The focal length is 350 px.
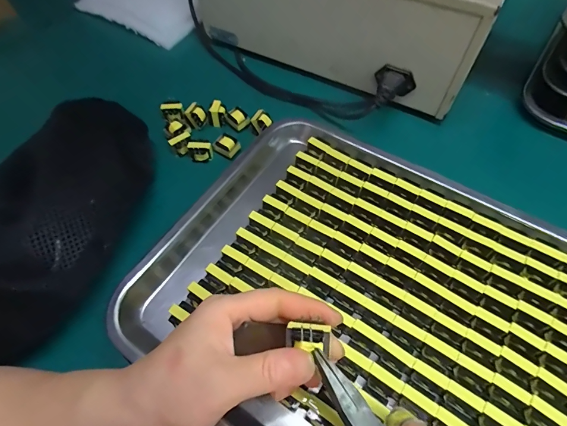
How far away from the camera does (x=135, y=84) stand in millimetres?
781

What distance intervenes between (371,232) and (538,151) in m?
0.455

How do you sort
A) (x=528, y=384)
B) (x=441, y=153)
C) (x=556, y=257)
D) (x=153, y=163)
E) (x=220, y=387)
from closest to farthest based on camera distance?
(x=220, y=387) < (x=528, y=384) < (x=556, y=257) < (x=153, y=163) < (x=441, y=153)

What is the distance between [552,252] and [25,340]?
0.436 m

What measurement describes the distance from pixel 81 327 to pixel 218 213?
152 millimetres

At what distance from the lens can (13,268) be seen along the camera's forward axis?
26.3cm

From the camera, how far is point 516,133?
1.934 feet

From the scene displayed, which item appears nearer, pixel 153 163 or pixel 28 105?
pixel 153 163

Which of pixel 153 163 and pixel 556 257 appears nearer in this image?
pixel 556 257

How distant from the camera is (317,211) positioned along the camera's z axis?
331 mm

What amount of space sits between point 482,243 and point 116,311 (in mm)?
312

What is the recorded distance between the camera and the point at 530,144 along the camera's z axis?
0.590m

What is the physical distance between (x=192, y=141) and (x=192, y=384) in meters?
0.267

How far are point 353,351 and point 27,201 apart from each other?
29.0 centimetres

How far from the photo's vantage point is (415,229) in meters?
0.316

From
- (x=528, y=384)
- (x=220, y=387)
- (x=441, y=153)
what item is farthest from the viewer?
(x=441, y=153)

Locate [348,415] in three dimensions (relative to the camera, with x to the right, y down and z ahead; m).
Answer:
(0.033, 0.103, 0.181)

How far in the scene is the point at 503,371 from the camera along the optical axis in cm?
25.7

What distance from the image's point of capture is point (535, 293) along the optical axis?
0.288 m

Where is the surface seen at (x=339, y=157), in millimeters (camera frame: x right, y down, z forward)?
(58, -56, 363)

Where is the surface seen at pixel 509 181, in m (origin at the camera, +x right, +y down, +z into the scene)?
(0.402, -0.057, 0.636)

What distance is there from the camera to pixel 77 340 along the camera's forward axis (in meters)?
0.294

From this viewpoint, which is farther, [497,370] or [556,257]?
[556,257]
